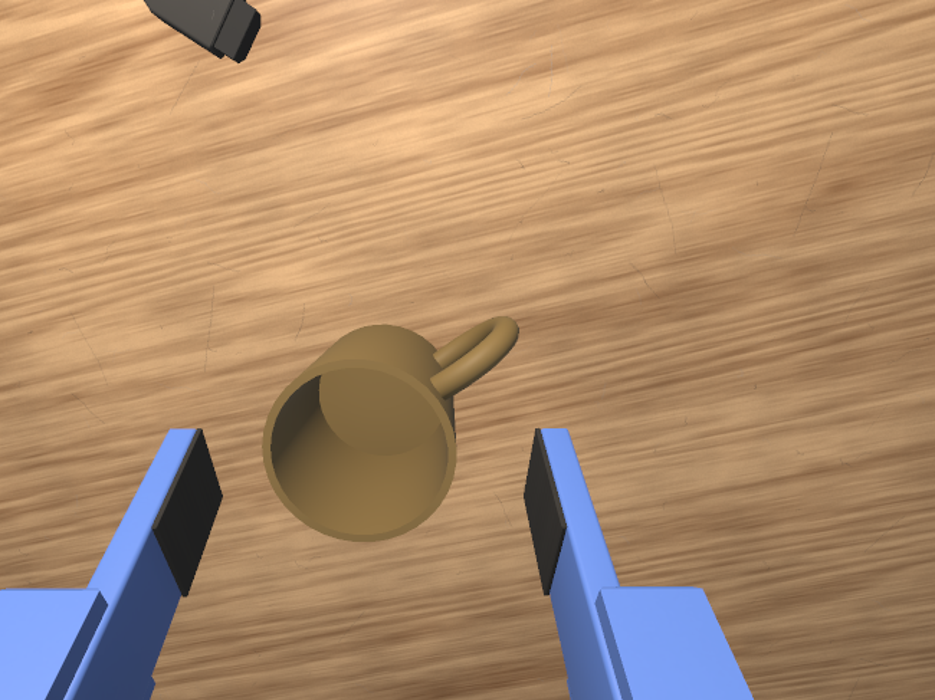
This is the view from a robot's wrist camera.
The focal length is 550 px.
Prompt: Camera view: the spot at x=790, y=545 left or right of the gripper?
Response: right

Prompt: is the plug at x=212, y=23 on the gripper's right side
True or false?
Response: false

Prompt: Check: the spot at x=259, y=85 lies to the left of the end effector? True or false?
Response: true

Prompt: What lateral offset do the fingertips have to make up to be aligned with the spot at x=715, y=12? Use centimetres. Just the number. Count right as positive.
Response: 13

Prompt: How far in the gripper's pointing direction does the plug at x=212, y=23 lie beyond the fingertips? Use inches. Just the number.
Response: 7

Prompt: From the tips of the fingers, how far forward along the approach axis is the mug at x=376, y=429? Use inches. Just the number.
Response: 4

